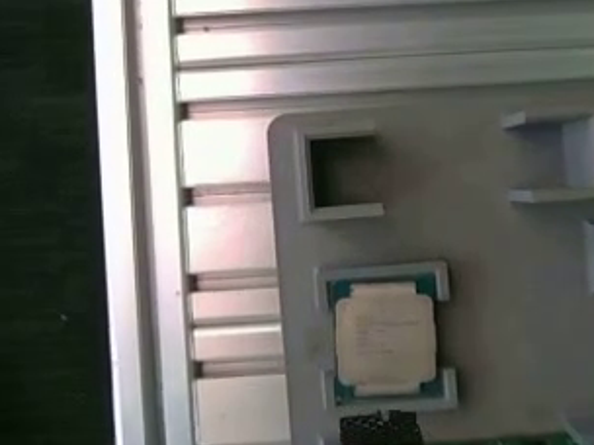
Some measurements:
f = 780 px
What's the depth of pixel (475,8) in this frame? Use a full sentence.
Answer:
The estimated depth of pixel (475,8) from the camera is 13.9 inches.
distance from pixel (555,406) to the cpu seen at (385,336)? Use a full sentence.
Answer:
The 3D distance between pixel (555,406) and the cpu seen at (385,336) comes to 3.5 inches.
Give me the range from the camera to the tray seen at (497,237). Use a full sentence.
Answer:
The z-distance from the camera to the tray seen at (497,237) is 13.9 inches.
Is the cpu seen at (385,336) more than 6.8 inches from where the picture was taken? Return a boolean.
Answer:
True
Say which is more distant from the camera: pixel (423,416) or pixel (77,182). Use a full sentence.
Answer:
Between pixel (423,416) and pixel (77,182), the more distant from the lens is pixel (77,182).
